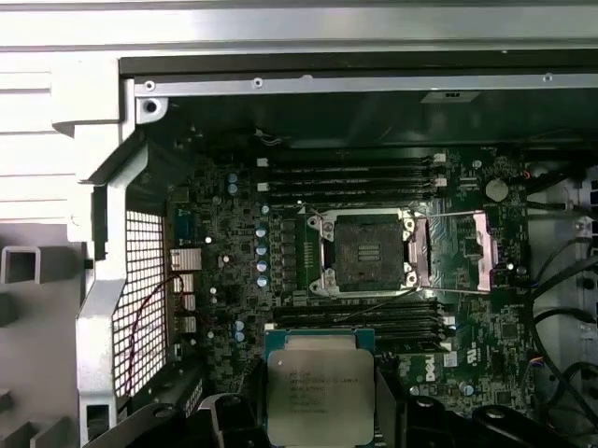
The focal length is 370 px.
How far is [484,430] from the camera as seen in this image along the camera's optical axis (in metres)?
0.10

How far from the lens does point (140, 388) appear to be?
214 mm

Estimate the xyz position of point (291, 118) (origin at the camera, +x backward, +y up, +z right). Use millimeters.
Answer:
(-223, 67, -4)

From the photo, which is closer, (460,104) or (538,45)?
(460,104)

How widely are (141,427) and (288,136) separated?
0.23m

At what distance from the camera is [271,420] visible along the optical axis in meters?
0.15

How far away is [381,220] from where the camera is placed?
0.32 meters

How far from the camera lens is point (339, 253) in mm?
316

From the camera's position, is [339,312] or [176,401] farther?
[339,312]

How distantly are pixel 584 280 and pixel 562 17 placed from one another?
246 mm

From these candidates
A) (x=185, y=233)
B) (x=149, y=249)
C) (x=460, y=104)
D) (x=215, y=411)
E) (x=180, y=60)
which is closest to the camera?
(x=215, y=411)

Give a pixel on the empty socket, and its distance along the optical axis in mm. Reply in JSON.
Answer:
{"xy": [366, 253], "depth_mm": 317}

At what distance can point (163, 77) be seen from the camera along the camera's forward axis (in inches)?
6.68

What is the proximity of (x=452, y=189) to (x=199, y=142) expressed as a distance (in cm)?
21.7

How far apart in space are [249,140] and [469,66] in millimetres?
169

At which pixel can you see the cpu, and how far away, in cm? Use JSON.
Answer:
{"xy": [320, 397], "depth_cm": 14.7}

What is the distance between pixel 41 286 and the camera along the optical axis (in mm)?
327

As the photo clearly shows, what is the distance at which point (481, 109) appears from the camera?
23.3cm

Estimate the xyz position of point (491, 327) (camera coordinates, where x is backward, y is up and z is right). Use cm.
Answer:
(-32.1, -8.6, 16.9)
